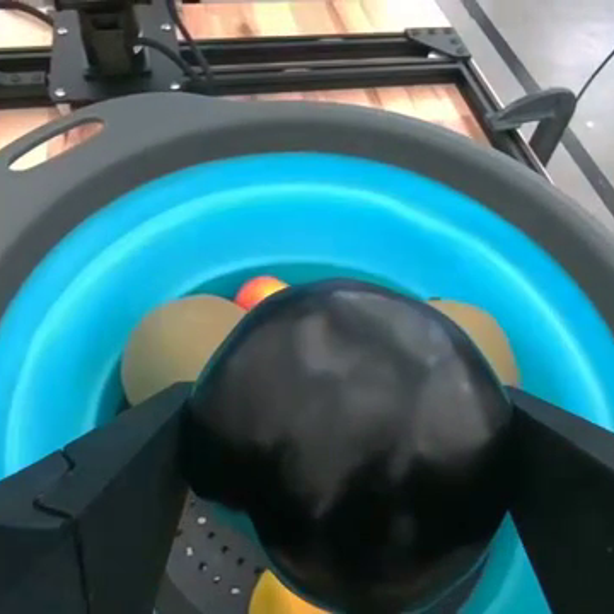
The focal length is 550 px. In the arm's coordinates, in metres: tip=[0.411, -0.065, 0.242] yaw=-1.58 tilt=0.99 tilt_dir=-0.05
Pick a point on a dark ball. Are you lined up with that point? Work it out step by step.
Dark ball: pixel (348, 415)
Spot straight below the gripper: (353, 404)
Gap right in the image ~ -0.006 m
Gap up in the image ~ -0.014 m
Image right, in the arm's axes = (cos(yaw), sin(yaw)) = (cos(-1.58), sin(-1.58)) = (-0.009, -1.000)
Image up, in the arm's axes = (-sin(yaw), cos(yaw)) = (1.000, -0.009)
Move = gap right * image right + gap up * image up = -0.006 * (-0.009, -1.000) + (-0.014) * (1.000, -0.009) = (-0.014, 0.006) m
Goal = tip + move = (0.411, -0.065) + (-0.014, 0.006) = (0.397, -0.059) m
Distance to move = sqrt((-0.014)**2 + 0.006**2) = 0.015 m
Lined up (within 0.02 m)? 0.015 < 0.02, so yes
